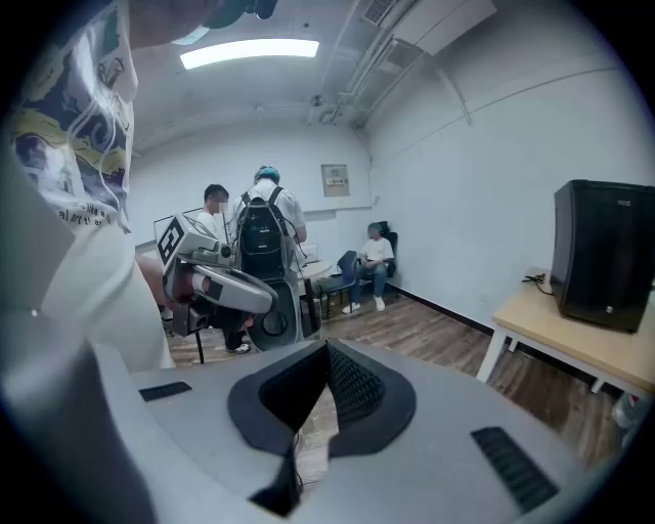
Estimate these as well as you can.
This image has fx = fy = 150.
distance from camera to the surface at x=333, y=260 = 265 centimetres
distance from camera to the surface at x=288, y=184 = 221 centimetres
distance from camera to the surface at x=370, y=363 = 7 centimetres
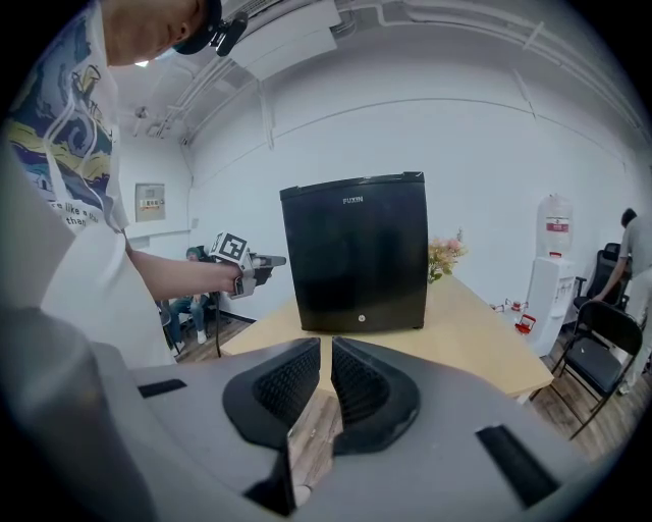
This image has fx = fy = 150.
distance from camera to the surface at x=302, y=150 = 121 centimetres
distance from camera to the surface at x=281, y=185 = 135 centimetres
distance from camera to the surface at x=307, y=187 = 41 centimetres
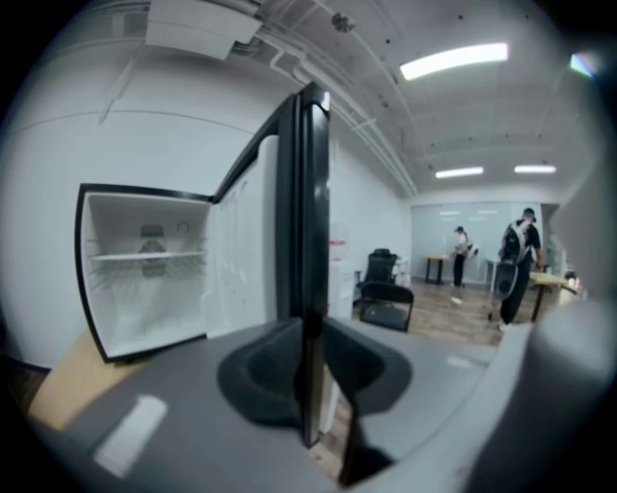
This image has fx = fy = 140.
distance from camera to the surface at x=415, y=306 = 210 centimetres
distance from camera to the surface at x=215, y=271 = 41 centimetres
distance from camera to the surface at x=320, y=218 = 12 centimetres
